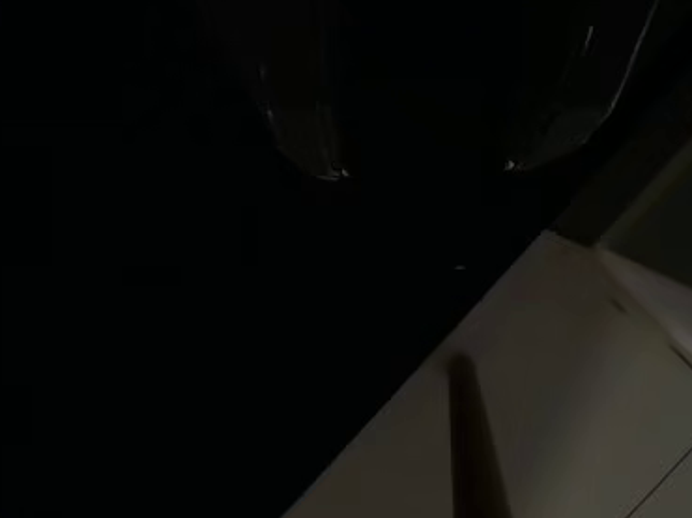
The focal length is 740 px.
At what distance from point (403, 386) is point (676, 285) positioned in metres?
0.293

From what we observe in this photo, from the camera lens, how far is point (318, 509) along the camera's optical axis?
0.780m

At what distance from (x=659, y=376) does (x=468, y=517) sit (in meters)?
0.391

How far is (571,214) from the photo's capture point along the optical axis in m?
0.727

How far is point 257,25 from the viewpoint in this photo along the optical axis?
0.237 ft

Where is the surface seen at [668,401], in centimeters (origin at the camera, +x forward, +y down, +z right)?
(80.4, 15.6, 35.5)

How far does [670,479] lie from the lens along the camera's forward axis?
0.827 m

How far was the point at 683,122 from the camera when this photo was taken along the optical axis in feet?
2.223

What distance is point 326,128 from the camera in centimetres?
8.7

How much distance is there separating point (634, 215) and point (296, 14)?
2.108 feet

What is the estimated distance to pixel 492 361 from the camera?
764 millimetres

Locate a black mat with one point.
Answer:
(43, 255)

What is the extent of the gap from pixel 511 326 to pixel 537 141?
683 millimetres

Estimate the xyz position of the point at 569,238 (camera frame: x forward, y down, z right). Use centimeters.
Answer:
(72.2, -2.0, 22.0)

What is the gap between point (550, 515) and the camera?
816mm
